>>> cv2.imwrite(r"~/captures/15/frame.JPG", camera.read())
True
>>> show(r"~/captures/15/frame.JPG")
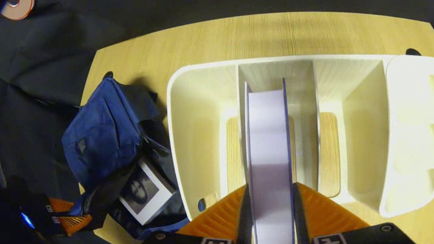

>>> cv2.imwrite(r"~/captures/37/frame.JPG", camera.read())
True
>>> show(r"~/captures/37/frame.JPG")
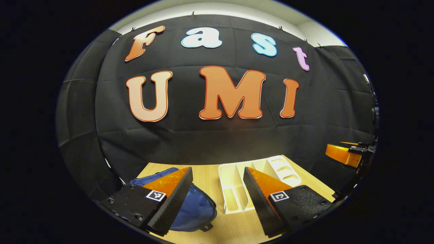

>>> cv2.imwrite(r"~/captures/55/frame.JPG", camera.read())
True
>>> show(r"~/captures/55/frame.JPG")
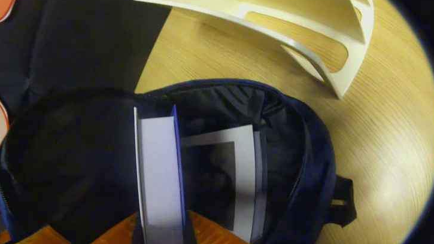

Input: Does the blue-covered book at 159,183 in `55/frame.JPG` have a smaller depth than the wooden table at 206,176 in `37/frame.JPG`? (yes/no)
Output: Yes.
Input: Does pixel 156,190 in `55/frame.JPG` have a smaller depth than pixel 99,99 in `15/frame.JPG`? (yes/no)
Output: Yes.
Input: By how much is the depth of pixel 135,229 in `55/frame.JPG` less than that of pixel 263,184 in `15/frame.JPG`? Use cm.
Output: 3.5 cm.
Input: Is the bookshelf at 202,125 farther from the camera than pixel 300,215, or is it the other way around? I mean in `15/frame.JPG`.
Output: The bookshelf at 202,125.
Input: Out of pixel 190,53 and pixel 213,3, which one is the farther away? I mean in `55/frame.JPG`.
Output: Pixel 190,53.
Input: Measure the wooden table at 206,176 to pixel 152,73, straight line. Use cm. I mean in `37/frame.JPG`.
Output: 76.8 cm.
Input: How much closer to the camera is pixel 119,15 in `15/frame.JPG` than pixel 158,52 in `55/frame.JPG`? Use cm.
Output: 12.3 cm.
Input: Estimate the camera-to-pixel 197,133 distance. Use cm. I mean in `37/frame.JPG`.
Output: 63.2 cm.
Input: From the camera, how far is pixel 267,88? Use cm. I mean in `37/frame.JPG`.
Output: 57.6 cm.
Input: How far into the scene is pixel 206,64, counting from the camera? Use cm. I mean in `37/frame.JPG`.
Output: 49.6 cm.
